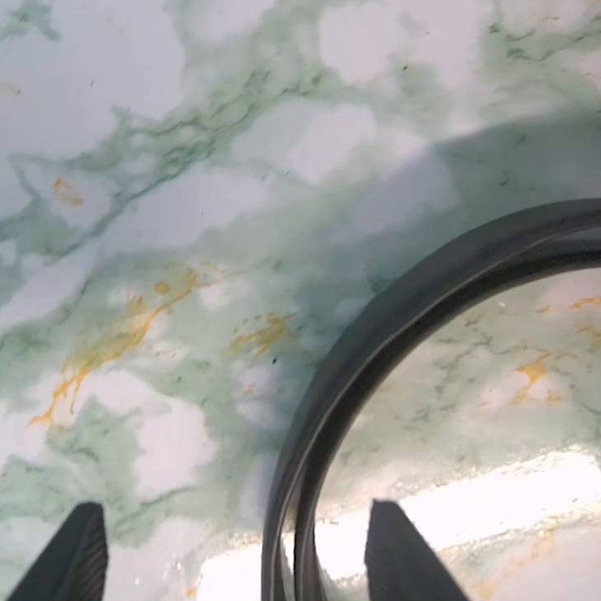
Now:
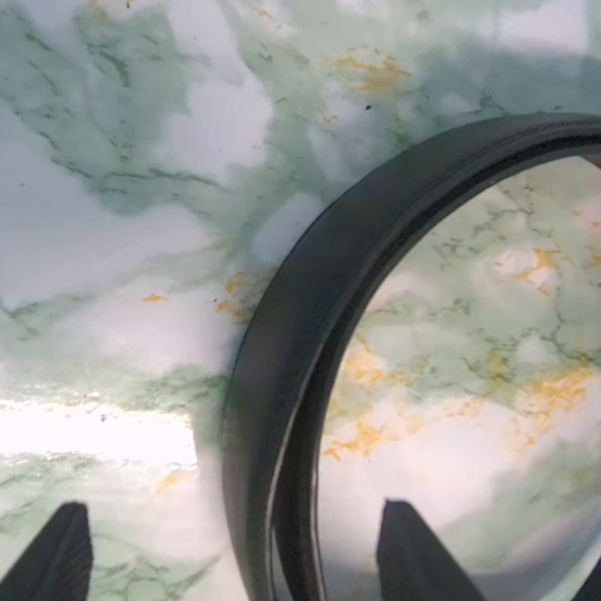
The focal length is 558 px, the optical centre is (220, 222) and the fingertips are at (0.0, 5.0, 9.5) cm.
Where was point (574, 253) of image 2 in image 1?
[567, 345]
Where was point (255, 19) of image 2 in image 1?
[155, 361]
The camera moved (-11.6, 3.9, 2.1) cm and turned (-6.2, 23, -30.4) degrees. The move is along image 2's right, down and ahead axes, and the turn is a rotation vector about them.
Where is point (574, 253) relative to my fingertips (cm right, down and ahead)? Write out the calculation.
Same point in image 1: (567, 345)
Lens distortion: small
With the camera's turn undone = (567, 345) rotated by (6.2, -23, 30.4) degrees = (236, 356)
Parallax in x = 236 - 574 = -338 px
Pixels from centre = 236 - 220 = 16 px
Depth = (focal length · move right - pixels from centre · move ahead) / parallax = (558 · (-11.6) - 16 · 2.1) / (-338) = (-6472.8 - 33.6) / (-338) = -6506.4 / (-338) = 19.2 cm
Right of the camera = (x - centre x) · depth / focal length = (574 - 220) · 19.2 / 558 = 12.2 cm
Down from the camera = (y - centre y) · depth / focal length = (253 - 222) · 19.2 / 558 = 1.1 cm
From the fingertips = (right, down, depth) - fingertips = (12.2, 1.1, 19.2) - (0.0, 5.0, 9.5) = (12.2, -3.9, 9.7) cm
Between the fingers? no
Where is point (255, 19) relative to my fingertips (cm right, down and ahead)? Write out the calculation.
Same point in image 1: (155, 361)
Lens distortion: small
With the camera's turn undone = (155, 361) rotated by (6.2, -23, 30.4) degrees = (-141, 194)
Parallax in x = -141 - 255 = -396 px
Pixels from centre = -141 - 220 = -361 px
Depth = (focal length · move right - pixels from centre · move ahead) / parallax = (558 · (-11.6) - (-361) · 2.1) / (-396) = (-6472.8 - (-758.1)) / (-396) = -5714.7 / (-396) = 14.4 cm
Right of the camera ≈ 0.9 cm
Down from the camera ≈ -4.9 cm
From the fingertips = (right, down, depth) - fingertips = (0.9, -4.9, 14.4) - (0.0, 5.0, 9.5) = (0.9, -9.9, 4.9) cm
Between the fingers? no
